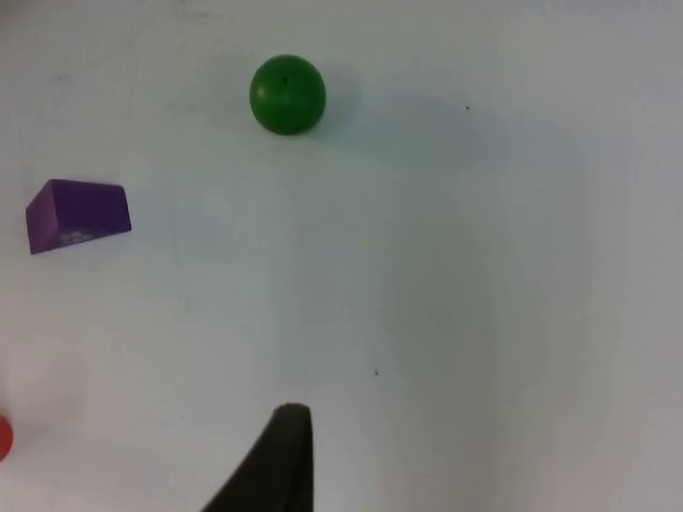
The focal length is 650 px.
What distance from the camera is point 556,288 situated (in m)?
0.363

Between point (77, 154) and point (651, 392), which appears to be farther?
point (77, 154)

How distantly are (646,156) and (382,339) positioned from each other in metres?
0.187

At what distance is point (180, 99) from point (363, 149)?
117 mm

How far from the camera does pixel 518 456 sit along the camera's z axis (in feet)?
1.119

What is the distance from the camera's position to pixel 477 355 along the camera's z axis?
13.97 inches

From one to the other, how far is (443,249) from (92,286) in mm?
201

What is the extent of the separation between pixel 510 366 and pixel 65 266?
257 mm

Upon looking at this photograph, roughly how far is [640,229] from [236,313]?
0.232m

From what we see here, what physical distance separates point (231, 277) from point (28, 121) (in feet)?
0.533

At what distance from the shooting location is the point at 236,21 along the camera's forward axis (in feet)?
1.356

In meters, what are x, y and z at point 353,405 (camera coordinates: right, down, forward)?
(0.007, 0.071, 0.351)

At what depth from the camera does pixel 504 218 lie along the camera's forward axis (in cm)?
37.4

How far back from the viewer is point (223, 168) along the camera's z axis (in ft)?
1.275

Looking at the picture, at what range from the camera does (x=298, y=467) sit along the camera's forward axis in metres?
0.090

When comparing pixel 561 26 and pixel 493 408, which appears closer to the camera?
pixel 493 408

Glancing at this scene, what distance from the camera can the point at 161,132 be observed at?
0.396 meters

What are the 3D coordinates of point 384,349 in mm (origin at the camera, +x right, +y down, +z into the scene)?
(24, 41, 358)

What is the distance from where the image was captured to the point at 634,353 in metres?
0.352

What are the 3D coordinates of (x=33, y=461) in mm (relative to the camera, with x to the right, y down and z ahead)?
(-163, 100, 350)
